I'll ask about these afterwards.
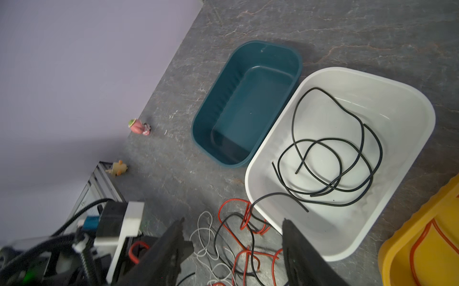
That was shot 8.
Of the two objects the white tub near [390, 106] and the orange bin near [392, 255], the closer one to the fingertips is the orange bin.
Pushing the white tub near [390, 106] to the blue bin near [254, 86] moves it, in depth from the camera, farther
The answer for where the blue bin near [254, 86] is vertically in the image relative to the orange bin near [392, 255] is up.
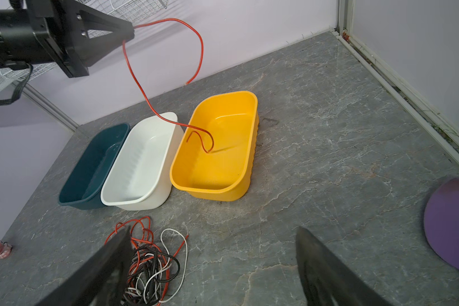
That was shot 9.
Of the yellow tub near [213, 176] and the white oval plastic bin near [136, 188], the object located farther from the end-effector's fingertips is the white oval plastic bin.
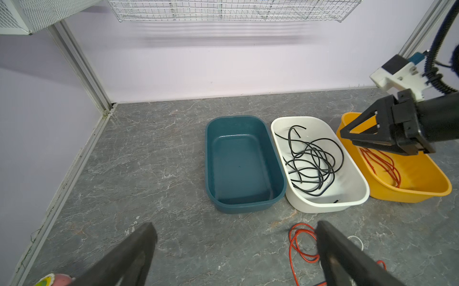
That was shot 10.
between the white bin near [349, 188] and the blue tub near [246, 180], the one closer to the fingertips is the blue tub.
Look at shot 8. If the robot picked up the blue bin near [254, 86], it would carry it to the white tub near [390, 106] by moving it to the right in the frame.
